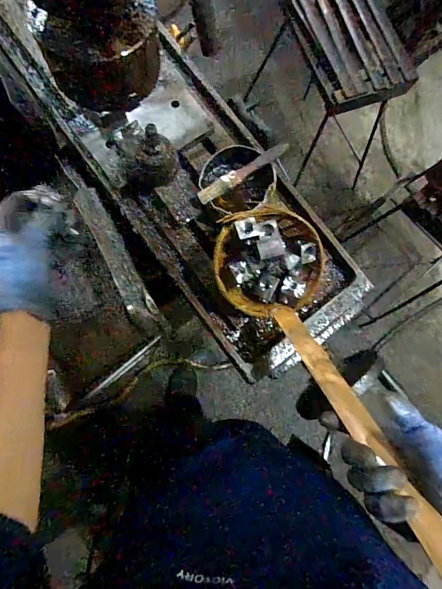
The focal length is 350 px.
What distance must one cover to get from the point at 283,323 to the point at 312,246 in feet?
0.35

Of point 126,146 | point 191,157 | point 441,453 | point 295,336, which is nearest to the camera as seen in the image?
point 441,453

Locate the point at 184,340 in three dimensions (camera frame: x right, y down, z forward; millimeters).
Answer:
(-50, 63, 494)

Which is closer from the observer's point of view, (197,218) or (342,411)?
(342,411)

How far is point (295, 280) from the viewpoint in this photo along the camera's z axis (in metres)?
0.45

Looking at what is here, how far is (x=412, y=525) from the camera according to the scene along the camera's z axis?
27.5cm

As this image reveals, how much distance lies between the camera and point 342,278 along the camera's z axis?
1.823ft

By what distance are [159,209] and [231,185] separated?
118 millimetres

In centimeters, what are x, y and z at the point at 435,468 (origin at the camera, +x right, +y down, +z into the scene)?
(17.0, 13.8, 28.2)

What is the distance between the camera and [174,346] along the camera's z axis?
0.48m

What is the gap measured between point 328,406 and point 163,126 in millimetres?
448

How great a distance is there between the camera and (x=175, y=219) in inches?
20.68

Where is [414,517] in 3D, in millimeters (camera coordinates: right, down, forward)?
(150, 173, 277)

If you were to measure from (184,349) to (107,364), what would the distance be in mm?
105

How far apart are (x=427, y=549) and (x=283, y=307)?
0.27 metres

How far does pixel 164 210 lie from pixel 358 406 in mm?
366

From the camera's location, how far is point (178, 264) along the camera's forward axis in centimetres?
52.9

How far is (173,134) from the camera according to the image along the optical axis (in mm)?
528

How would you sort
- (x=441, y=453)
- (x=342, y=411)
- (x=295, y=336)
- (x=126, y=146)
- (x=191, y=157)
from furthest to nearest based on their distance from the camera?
(x=191, y=157)
(x=126, y=146)
(x=295, y=336)
(x=342, y=411)
(x=441, y=453)

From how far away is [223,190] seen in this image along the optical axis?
47.7 cm

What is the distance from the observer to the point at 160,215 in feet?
1.73

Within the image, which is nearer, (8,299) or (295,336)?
(8,299)

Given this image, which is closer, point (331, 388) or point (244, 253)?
point (331, 388)
